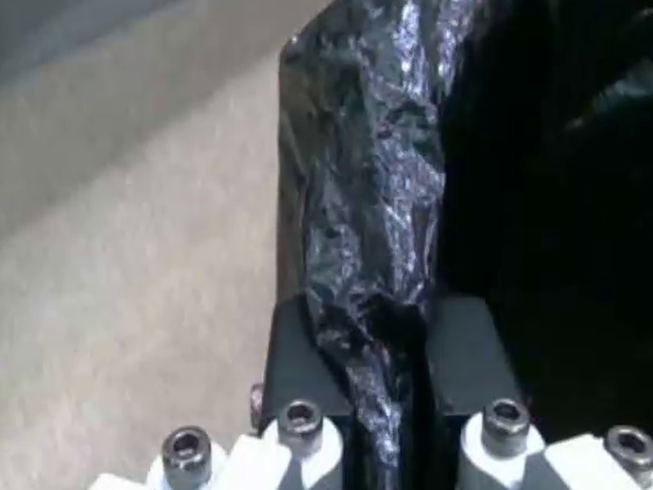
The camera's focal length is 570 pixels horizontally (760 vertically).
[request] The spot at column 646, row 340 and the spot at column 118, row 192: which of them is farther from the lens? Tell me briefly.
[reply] Probably the spot at column 118, row 192.
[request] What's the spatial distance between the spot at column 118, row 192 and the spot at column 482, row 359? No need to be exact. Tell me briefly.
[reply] 19 in or so.
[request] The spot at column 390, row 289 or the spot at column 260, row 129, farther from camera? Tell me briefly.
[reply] Probably the spot at column 260, row 129.
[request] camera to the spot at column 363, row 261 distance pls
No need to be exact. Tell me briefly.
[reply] Somewhere near 4 in.
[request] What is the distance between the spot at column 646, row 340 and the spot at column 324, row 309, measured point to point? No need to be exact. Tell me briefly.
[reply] Around 6 in.
